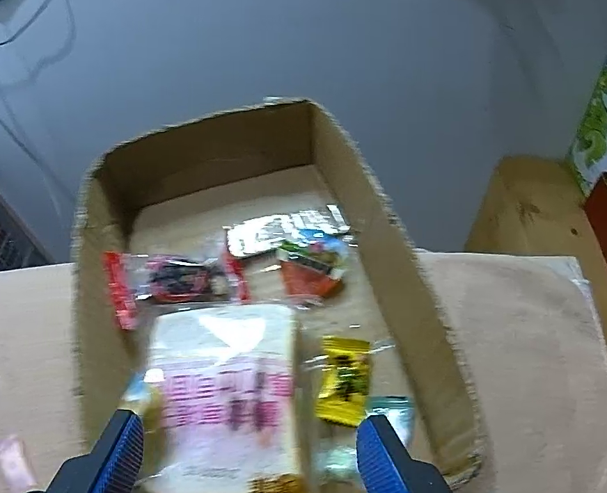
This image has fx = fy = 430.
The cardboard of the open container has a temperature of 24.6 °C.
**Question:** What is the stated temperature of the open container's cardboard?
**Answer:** 24.6 °C

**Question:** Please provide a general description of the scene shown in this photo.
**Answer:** An open cardboard box rests on a beige surface in front of a blue-grey wall. It contains several packaged items, including a large pale package with pink lettering, a yellow packet and a red and clear packet. Dark gripper fingers with blue ridged inner faces are visible at the bottom of the view.

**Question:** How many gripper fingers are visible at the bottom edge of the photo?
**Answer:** Two gripper fingers are visible.

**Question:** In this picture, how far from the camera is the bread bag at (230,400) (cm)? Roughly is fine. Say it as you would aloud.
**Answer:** nineteen centimetres

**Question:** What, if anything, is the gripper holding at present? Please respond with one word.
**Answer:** Nothing

